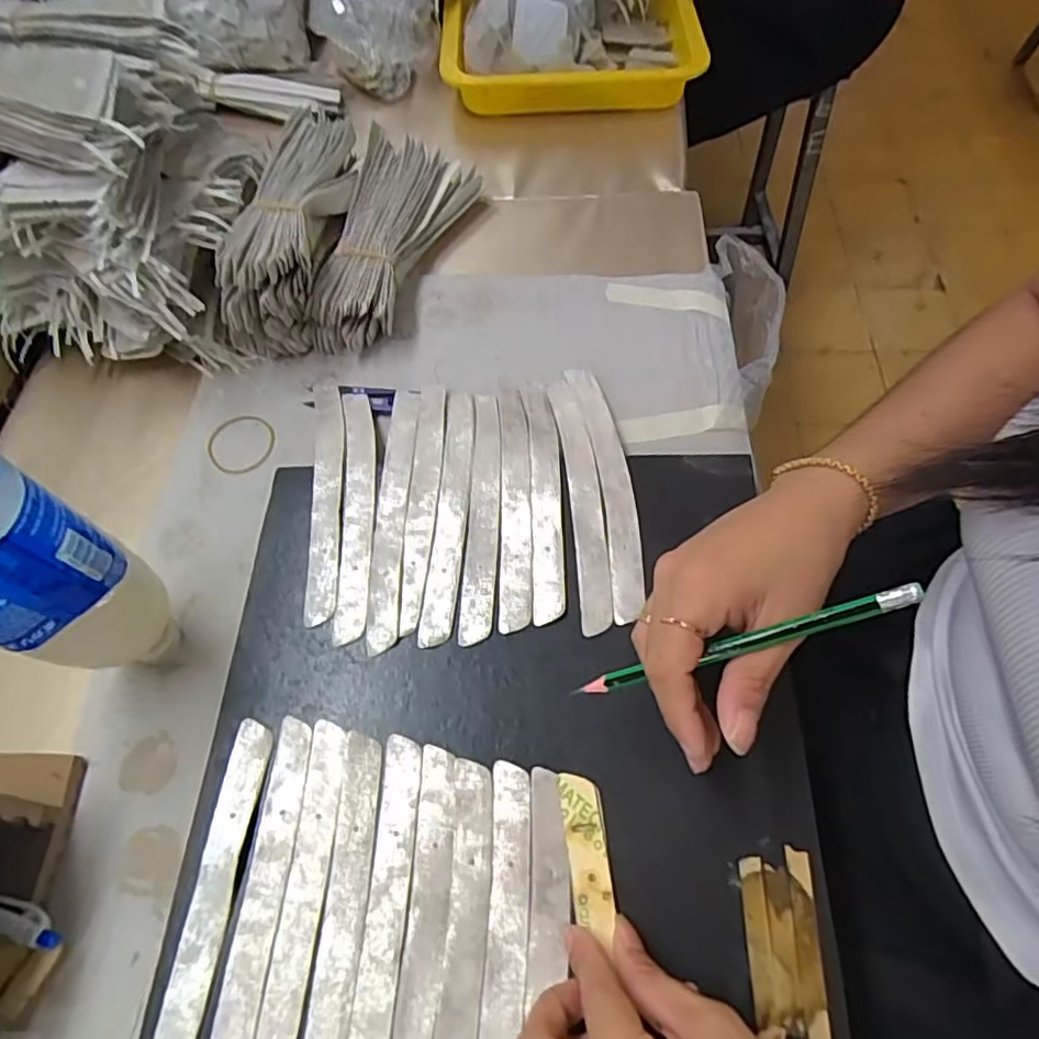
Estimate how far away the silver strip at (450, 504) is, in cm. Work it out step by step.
Opposite edges: (465, 393), (433, 646)
Real span across the line of sight: about 16.2 cm
Span in the image = sqrt((465 - 433)^2 + (646 - 393)^2) = 255 px
Focal length: about 650 px
Depth = focal length * real span / span in the image = 650 * 16.2 / 255 = 41.3 cm
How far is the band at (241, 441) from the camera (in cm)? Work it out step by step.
Opposite edges: (206, 444), (275, 444)
Real span across the line of sight: about 4.8 cm
Span in the image = 275 - 206 = 69 px
Depth = focal length * real span / span in the image = 650 * 4.8 / 69 = 45.2 cm
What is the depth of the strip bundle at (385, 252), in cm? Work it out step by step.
Opposite edges: (414, 139), (338, 353)
Real span across the line of sight: about 18.2 cm
Span in the image = sqrt((414 - 338)^2 + (353 - 139)^2) = 227 px
Depth = focal length * real span / span in the image = 650 * 18.2 / 227 = 52.1 cm
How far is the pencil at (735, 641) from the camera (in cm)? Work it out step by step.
Opposite edges: (577, 692), (924, 590)
Real span across the line of sight: about 15.3 cm
Span in the image = sqrt((924 - 577)^2 + (692 - 590)^2) = 362 px
Depth = focal length * real span / span in the image = 650 * 15.3 / 362 = 27.5 cm
